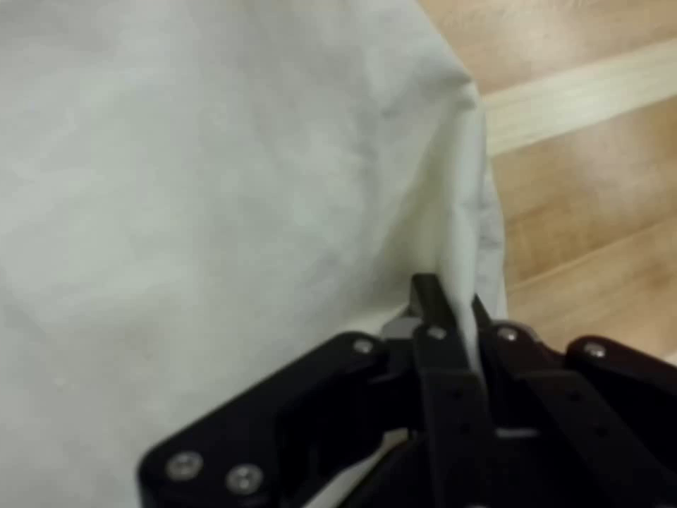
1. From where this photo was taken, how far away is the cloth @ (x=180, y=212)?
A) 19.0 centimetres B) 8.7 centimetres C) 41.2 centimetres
A)
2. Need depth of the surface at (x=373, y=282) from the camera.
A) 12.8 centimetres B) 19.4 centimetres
B)
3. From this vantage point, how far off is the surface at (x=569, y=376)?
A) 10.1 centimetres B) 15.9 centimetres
A)
